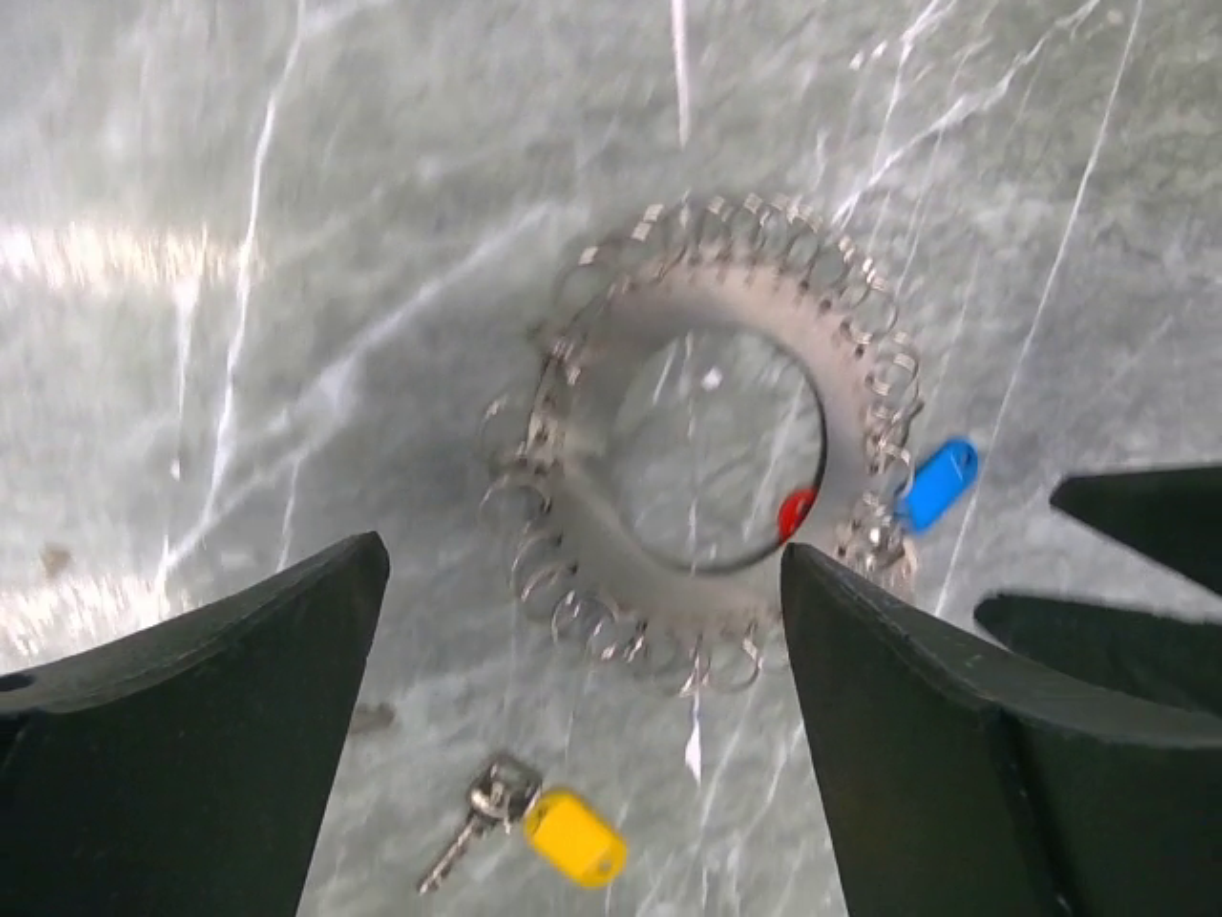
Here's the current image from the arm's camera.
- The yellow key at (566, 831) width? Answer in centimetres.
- It measures about 2.3 cm.
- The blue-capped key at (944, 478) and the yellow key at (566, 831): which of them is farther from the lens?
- The blue-capped key.
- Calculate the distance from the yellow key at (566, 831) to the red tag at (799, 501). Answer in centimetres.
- ~14.5 cm
